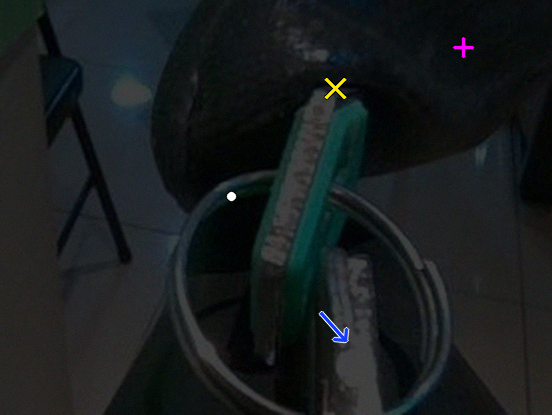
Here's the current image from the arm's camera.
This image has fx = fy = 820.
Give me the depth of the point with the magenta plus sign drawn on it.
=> Roughly 8.7 cm.
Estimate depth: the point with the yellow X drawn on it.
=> Roughly 8.1 cm.
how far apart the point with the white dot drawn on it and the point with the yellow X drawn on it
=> Roughly 1.6 cm.
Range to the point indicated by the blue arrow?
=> Roughly 6.7 cm.
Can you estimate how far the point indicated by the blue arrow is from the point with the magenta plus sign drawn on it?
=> Roughly 3.7 cm.
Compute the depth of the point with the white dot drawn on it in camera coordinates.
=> Roughly 7.5 cm.
